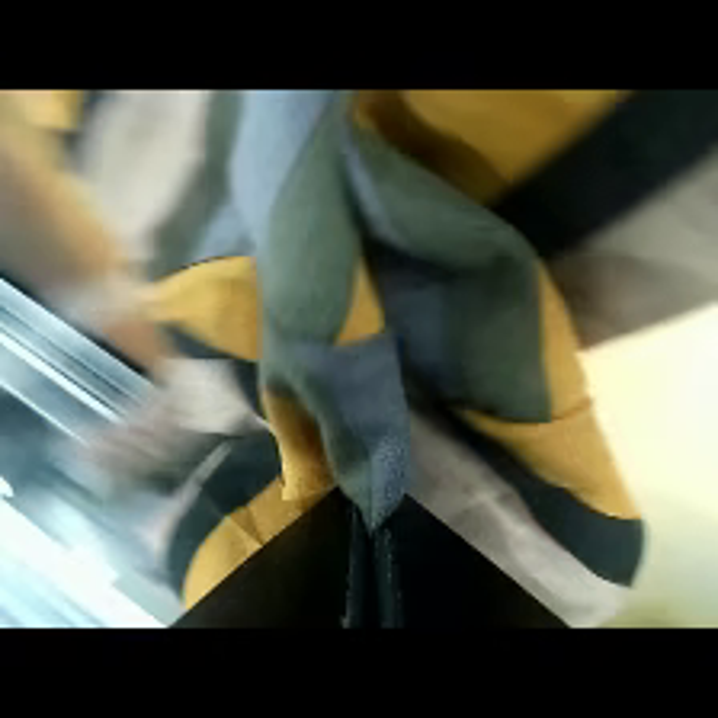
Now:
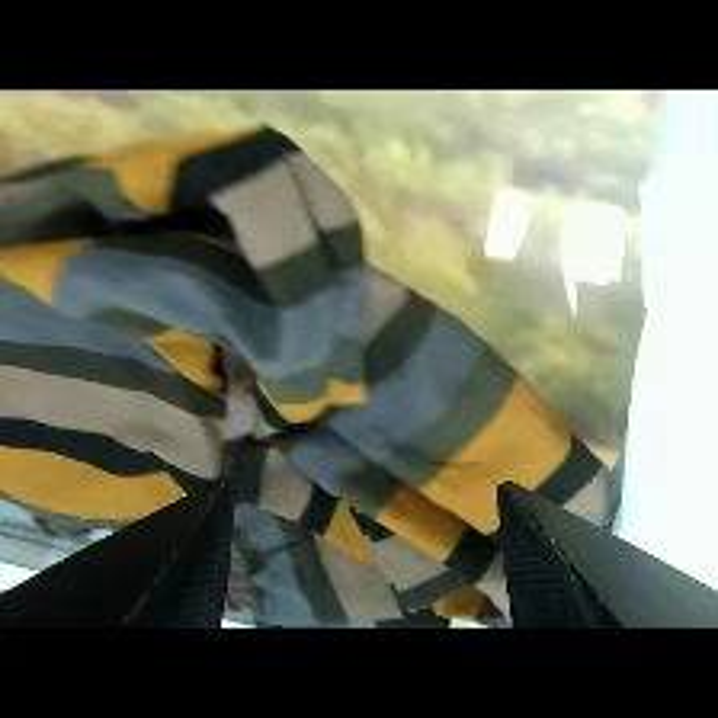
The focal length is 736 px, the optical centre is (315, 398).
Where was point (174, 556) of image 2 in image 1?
on the gripper
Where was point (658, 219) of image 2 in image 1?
out of view
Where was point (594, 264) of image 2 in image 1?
out of view
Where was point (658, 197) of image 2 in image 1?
out of view
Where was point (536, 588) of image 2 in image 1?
on the gripper
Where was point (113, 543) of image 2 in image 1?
on the gripper
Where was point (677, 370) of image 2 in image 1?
out of view
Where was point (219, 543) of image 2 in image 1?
on the gripper
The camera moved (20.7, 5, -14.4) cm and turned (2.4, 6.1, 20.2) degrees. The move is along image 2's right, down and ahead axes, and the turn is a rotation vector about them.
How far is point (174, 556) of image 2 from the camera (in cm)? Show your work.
Same point in image 1: it moves with the camera, so can't triangulate
Estimated depth ≈ 13.7 cm
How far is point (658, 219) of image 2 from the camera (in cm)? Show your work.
Same point in image 1: out of view, so can't triangulate
Estimated depth ≈ 20.3 cm
